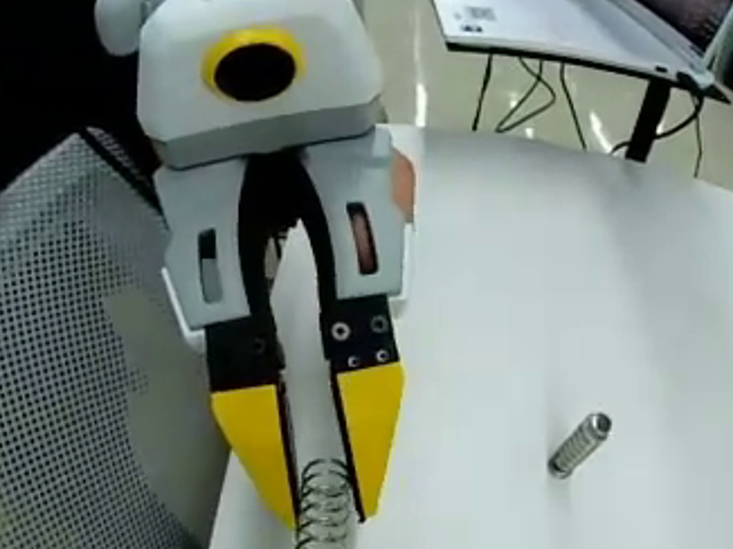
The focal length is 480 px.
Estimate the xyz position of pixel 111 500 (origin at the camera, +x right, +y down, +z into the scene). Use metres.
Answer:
(-0.126, 0.108, 0.191)

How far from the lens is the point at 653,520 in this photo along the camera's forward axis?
8.74 inches

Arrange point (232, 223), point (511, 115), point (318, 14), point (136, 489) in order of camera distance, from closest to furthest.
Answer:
point (318, 14), point (232, 223), point (136, 489), point (511, 115)

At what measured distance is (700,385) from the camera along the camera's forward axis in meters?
0.289

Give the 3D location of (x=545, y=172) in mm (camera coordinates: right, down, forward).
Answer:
(182, -110, 458)

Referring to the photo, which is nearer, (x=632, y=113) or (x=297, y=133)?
(x=297, y=133)

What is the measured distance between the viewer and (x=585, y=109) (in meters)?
2.452

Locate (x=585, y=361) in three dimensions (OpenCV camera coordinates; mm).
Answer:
(152, 53, 301)

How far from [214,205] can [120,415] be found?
128mm

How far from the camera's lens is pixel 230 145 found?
15.2 cm

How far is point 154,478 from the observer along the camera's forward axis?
0.220 m

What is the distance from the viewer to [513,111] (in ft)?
7.610

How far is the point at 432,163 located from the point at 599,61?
193 millimetres

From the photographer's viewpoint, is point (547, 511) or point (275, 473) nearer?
point (275, 473)

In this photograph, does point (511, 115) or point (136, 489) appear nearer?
point (136, 489)

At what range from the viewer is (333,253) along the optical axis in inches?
6.20

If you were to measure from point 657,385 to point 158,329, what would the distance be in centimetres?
33.0

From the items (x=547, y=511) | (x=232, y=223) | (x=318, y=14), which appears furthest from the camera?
(x=547, y=511)

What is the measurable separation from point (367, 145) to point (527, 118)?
2400mm

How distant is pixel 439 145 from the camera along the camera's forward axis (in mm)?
482

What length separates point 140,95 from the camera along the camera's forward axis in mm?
130

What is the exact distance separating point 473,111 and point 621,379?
7.240 feet

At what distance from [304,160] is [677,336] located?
12.65 inches
